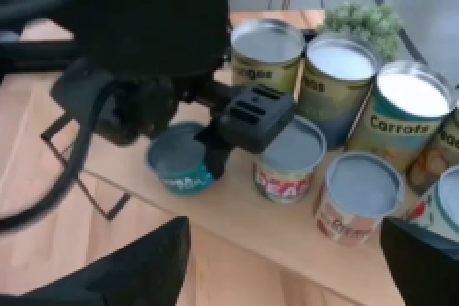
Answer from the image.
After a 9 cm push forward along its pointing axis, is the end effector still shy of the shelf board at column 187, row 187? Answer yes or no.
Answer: yes
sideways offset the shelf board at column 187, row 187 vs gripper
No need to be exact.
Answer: left: 8 cm
